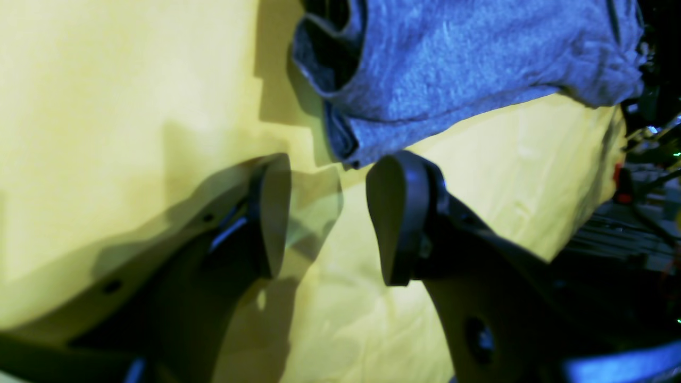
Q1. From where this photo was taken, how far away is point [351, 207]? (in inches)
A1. Point [351, 207] sits about 6.1in away.

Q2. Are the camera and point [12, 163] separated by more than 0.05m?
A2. yep

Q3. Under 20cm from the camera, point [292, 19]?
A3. yep

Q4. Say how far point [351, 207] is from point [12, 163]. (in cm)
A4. Looks like 12.2cm.

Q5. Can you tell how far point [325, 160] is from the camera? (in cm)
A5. Roughly 13.8cm from the viewpoint.

